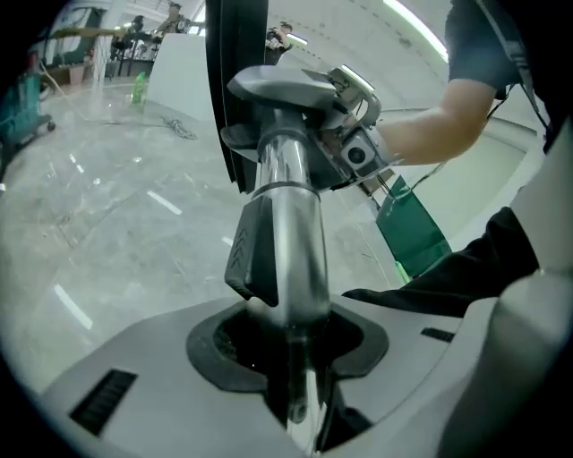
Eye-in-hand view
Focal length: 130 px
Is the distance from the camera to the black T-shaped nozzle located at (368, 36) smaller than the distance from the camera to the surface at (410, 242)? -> No black T-shaped nozzle visible.
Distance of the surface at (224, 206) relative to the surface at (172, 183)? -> About 18.4 cm.
